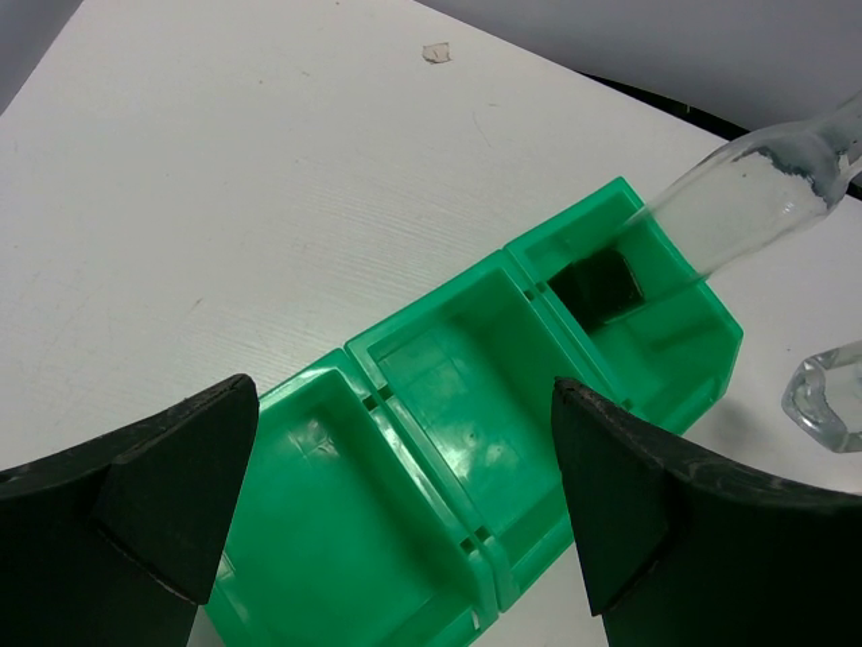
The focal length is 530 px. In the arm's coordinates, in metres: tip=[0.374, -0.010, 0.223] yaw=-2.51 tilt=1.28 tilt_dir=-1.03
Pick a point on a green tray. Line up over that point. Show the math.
Green tray: pixel (399, 515)
Going straight down, the gripper lands at: (318, 471)
Gap right in the image ≈ 0.049 m
Gap up in the image ≈ -0.026 m
Image right, in the arm's axes = (cos(yaw), sin(yaw)) = (cos(-2.51), sin(-2.51)) = (-0.807, -0.590)
Image up, in the arm's axes = (-sin(yaw), cos(yaw)) = (0.590, -0.807)
Move = gap right × image right + gap up × image up = 0.049 × (-0.807, -0.590) + (-0.026) × (0.590, -0.807) = (-0.055, -0.008) m
Target = tip + move = (0.374, -0.010) + (-0.055, -0.008) = (0.319, -0.018) m
Length of the move = √((-0.055)² + (-0.008)²) = 0.056 m
Lined up before the move (within 0.02 m)? 0.056 ≥ 0.02, so no
